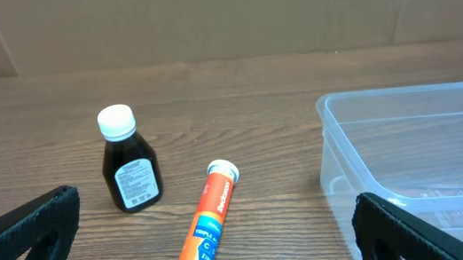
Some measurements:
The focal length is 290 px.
[request] If the robot finishes with the orange tube and moves on to the white cap seen at (117, 122), is its sideways motion in the image to the left or right?
[reply] left
[request] If someone looks at this photo as it is, which side, left or right, should they search for the dark bottle seen at (130, 168)?
[reply] left
[request] Suppose a toss meant for the orange tube hit the white cap seen at (117, 122) instead. Did it go wide to the left or right of the target, as seen by the camera?
[reply] left
